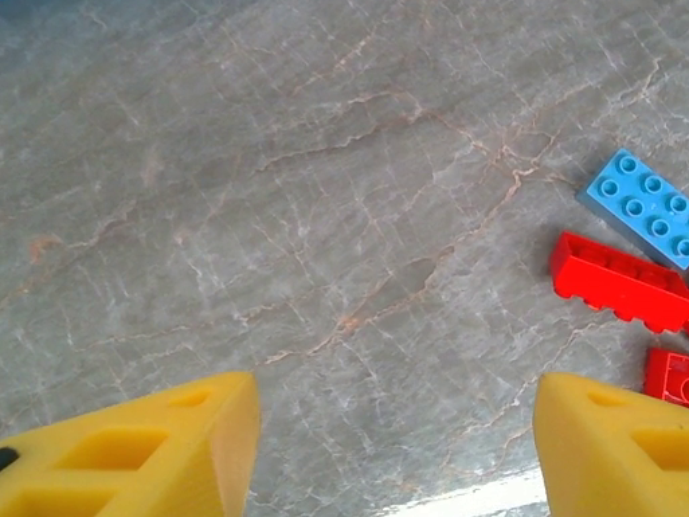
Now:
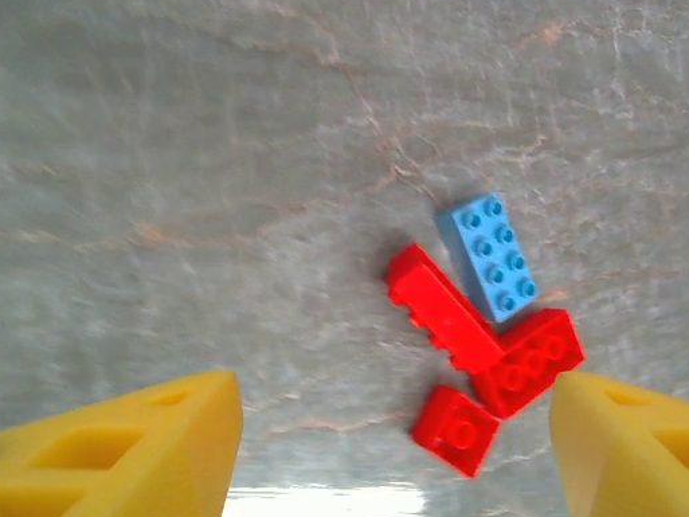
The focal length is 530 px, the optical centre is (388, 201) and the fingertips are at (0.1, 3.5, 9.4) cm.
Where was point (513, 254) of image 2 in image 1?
[671, 197]
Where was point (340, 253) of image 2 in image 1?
[501, 269]
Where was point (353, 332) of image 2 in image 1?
[544, 331]
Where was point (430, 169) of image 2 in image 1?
[551, 156]
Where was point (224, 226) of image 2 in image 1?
[398, 291]
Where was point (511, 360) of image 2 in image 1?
out of view
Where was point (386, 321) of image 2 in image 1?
[571, 310]
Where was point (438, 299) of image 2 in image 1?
[601, 280]
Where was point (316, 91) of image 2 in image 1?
[418, 147]
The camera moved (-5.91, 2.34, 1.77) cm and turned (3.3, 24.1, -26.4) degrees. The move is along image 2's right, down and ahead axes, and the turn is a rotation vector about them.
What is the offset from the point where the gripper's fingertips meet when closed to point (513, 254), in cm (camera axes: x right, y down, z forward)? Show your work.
In image 1: (671, 197)
Lens distortion: small
Corrected for the turn = (671, 197) rotated by (-3.3, -24.1, 26.4) degrees = (402, 291)
Disparity in x = 402 − 513 = -111 px
Pixels from centre = 402 − 388 = 14 px
Depth = (focal length × move right − pixels from centre × move ahead) ÷ disparity = (530 × (-5.91) − 14 × 1.77) ÷ (-111) = (-3132.3 − 24.78) ÷ (-111) = -3157.08 ÷ (-111) = 28.4 cm
Right of the camera = (x − centre x) × depth ÷ focal length = (513 − 388) × 28.4 ÷ 530 = 6.7 cm
Down from the camera = (y − centre y) × depth ÷ focal length = (254 − 201) × 28.4 ÷ 530 = 2.8 cm
Offset = (right, down, depth) − fingertips = (6.7, 2.8, 28.4) − (0.1, 3.5, 9.4) = (6.6, -0.7, 19.0) cm
Between the fingers? no
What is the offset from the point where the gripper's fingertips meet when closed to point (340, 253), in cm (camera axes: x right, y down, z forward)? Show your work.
In image 1: (501, 269)
Lens distortion: small
Corrected for the turn = (501, 269) rotated by (-3.3, -24.1, 26.4) degrees = (232, 293)
Disparity in x = 232 − 340 = -108 px
Pixels from centre = 232 − 388 = -156 px
Depth = (focal length × move right − pixels from centre × move ahead) ÷ disparity = (530 × (-5.91) − (-156) × 1.77) ÷ (-108) = (-3132.3 − (-276.12)) ÷ (-108) = -2856.18 ÷ (-108) = 26.4 cm
Right of the camera = (x − centre x) × depth ÷ focal length = (340 − 388) × 26.4 ÷ 530 = -2.4 cm
Down from the camera = (y − centre y) × depth ÷ focal length = (253 − 201) × 26.4 ÷ 530 = 2.6 cm
Offset = (right, down, depth) − fingertips = (-2.4, 2.6, 26.4) − (0.1, 3.5, 9.4) = (-2.5, -0.9, 17.0) cm
Between the fingers? no
